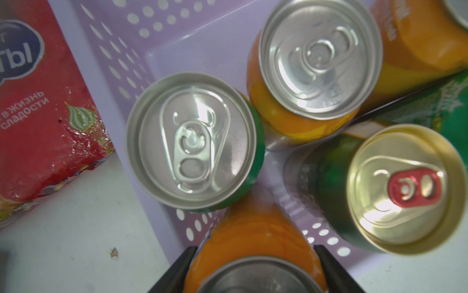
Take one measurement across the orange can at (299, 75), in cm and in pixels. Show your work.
Physical span ≈ 6.3 cm
Edge pixels: (247, 75), (378, 75)
Apparent span = 378 - 247 = 131 px
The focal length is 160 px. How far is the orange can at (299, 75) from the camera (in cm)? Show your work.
Distance from the camera = focal length · physical span / apparent span = 160 · 6.3 / 131 = 7.7 cm
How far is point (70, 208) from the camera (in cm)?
18.1
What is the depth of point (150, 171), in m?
0.071
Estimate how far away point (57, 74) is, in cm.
13.8
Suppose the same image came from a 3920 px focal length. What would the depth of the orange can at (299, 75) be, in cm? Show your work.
Distance from the camera = focal length · physical span / apparent span = 3920 · 6.3 / 131 = 188.5 cm
